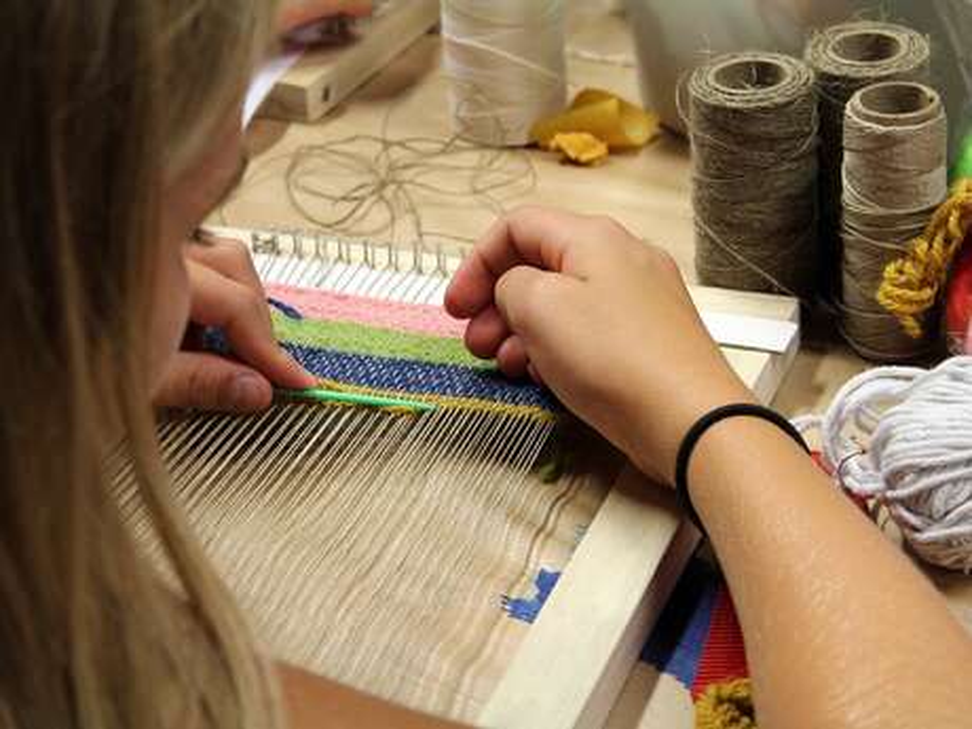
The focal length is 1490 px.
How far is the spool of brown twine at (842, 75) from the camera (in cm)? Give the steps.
Endpoints: (814, 33), (836, 296)
True size: about 18.4 cm
Apparent size = sqrt((836 - 814)^2 + (296 - 33)^2) = 264 px
Distance from the camera = focal length * true size / apparent size = 1490 * 18.4 / 264 = 103.8 cm
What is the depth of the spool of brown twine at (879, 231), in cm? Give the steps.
Endpoints: (893, 80), (893, 362)
True size: about 18.7 cm
Apparent size = 362 - 80 = 282 px
Distance from the camera = focal length * true size / apparent size = 1490 * 18.7 / 282 = 98.8 cm
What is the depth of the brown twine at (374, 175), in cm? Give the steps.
Endpoints: (251, 159), (502, 201)
True size: about 22.4 cm
Apparent size = sqrt((502 - 251)^2 + (201 - 159)^2) = 254 px
Distance from the camera = focal length * true size / apparent size = 1490 * 22.4 / 254 = 131.4 cm
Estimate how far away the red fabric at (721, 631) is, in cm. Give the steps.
Endpoints: (723, 582), (696, 694)
True size: about 6.2 cm
Apparent size = sqrt((723 - 696)^2 + (694 - 582)^2) = 115 px
Distance from the camera = focal length * true size / apparent size = 1490 * 6.2 / 115 = 80.3 cm
